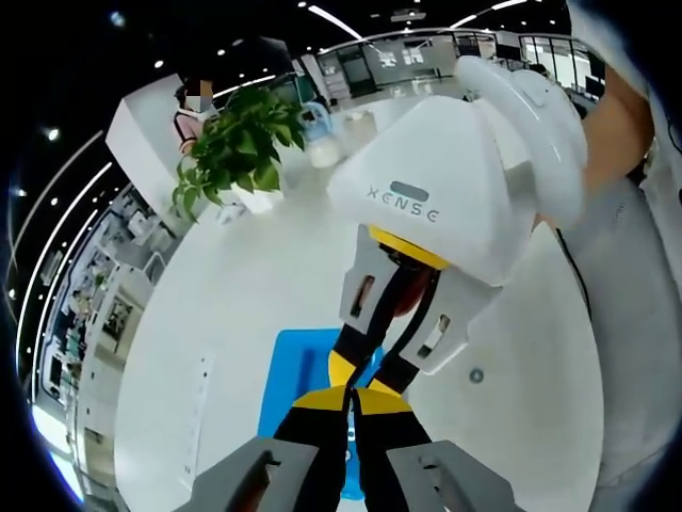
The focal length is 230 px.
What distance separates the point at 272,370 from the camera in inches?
9.14

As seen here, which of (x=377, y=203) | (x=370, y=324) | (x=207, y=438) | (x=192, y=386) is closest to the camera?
(x=377, y=203)

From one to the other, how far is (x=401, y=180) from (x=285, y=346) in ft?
0.802

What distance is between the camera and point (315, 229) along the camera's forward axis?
0.446 m

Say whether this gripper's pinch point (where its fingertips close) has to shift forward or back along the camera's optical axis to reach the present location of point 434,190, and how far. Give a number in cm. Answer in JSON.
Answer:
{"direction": "back", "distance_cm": 5.6}

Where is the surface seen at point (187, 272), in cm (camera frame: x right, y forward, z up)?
(-53.2, 58.3, 1.2)

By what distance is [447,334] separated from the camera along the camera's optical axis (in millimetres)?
120

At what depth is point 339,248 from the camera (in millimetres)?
389

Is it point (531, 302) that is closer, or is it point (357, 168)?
point (357, 168)

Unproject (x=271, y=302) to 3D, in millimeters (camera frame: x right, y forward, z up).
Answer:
(-141, 372, -46)

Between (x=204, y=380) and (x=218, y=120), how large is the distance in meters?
0.569

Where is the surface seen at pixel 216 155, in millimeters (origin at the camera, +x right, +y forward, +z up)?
(-300, 379, 267)

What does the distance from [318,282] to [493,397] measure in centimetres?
29.9

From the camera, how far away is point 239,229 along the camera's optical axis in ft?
1.916

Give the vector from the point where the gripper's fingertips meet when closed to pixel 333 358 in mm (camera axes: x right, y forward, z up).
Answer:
(-18, 42, -2)

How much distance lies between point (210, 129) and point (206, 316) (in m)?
0.445

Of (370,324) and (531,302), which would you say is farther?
(531,302)

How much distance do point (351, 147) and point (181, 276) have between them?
0.683 m

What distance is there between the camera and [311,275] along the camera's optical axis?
0.374 meters

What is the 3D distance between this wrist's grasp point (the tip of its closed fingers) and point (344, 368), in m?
0.040

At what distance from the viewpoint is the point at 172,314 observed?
0.487 metres

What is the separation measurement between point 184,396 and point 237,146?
0.520 meters

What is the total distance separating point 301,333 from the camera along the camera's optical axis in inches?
10.17

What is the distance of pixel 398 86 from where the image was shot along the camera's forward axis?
3409 mm

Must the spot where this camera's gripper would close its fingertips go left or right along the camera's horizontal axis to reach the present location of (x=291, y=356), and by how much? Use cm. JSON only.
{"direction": "left", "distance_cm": 8.1}

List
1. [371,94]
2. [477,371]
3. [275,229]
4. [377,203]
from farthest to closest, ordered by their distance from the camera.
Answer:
[371,94], [275,229], [477,371], [377,203]

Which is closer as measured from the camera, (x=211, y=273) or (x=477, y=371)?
(x=477, y=371)
